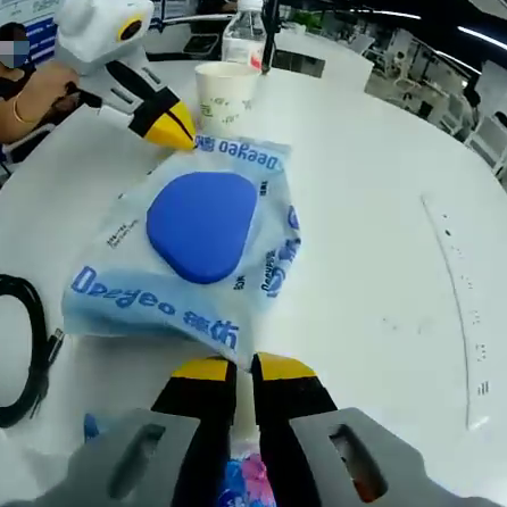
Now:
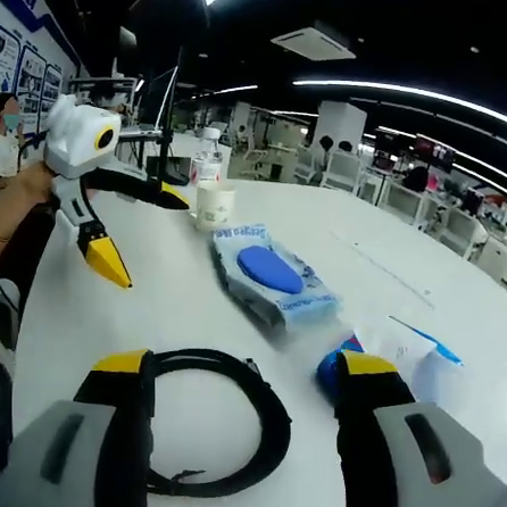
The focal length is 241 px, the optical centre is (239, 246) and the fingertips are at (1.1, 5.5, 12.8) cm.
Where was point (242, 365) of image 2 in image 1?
[43, 327]
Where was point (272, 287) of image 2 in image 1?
[156, 247]
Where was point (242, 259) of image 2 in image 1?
[171, 186]
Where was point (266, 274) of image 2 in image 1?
[173, 224]
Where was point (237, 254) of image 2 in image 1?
[176, 176]
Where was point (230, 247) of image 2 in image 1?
[179, 164]
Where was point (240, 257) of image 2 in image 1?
[174, 182]
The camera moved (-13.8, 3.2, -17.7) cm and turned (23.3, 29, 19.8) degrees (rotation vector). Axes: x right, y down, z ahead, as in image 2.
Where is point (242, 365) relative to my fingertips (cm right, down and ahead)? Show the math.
Match in image 1: (43, 327)
Lens distortion: too large to triangulate
Estimated depth ≈ 18.5 cm
Right of the camera ≈ 0.3 cm
Down from the camera ≈ 10.0 cm
From the fingertips = (right, down, depth) - fingertips = (0.3, 10.0, 18.5) - (1.1, 5.5, 12.8) = (-0.8, 4.5, 5.7) cm
Would the fingertips close on that exact spot? no
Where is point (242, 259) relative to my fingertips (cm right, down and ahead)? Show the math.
Match in image 1: (171, 186)
Lens distortion: small
With the camera's turn undone = (171, 186) rotated by (-23.3, -29, -19.8) degrees = (-5, 347)
Parallax in x = -5 - 242 = -247 px
Pixels from centre = -5 - 239 = -244 px
Depth = (focal length × move right - pixels from centre × move ahead) / parallax = (241 × (-13.8) - (-244) × (-17.7)) / (-247) = (-3325.8 - 4318.8) / (-247) = -7644.6 / (-247) = 30.9 cm
Right of the camera = (x - centre x) × depth / focal length = (242 - 239) × 30.9 / 241 = 0.4 cm
Down from the camera = (y - centre y) × depth / focal length = (259 - 246) × 30.9 / 241 = 1.7 cm
From the fingertips = (right, down, depth) - fingertips = (0.4, 1.7, 30.9) - (1.1, 5.5, 12.8) = (-0.7, -3.8, 18.1) cm
Would the fingertips close on that exact spot? no
